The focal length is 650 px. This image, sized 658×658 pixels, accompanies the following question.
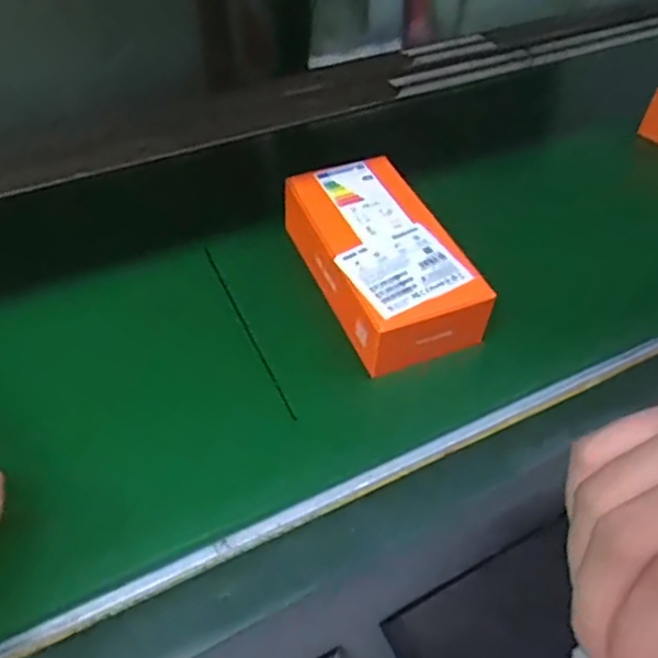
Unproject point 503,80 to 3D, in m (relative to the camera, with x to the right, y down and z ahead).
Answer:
(0.200, -0.285, 0.741)

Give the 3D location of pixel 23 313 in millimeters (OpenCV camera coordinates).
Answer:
(-285, -15, 604)

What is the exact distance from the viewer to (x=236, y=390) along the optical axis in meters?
0.61

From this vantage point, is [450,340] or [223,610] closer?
[223,610]

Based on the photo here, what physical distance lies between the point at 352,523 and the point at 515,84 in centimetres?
57.3

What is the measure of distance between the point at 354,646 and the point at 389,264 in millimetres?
309

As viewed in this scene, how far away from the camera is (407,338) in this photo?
1.523 feet

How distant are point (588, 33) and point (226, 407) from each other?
0.61 metres

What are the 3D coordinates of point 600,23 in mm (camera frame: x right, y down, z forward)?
(327, -368, 779)

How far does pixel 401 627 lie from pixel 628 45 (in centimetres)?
79.9

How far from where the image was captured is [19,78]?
1.41 metres

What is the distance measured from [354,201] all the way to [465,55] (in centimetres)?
31.2

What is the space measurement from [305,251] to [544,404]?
0.779 ft

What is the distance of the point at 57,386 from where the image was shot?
0.63m

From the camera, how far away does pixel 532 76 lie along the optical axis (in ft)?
2.48

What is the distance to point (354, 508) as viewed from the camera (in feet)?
1.37

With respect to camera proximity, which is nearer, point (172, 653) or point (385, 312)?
point (172, 653)

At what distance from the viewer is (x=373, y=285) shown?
0.48 meters

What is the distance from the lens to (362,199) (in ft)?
1.76

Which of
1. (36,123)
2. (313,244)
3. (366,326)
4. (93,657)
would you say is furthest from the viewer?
(36,123)

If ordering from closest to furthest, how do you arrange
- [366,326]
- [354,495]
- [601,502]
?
[601,502] < [354,495] < [366,326]

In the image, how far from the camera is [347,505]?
42.3 centimetres

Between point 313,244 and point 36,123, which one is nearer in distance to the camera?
point 313,244
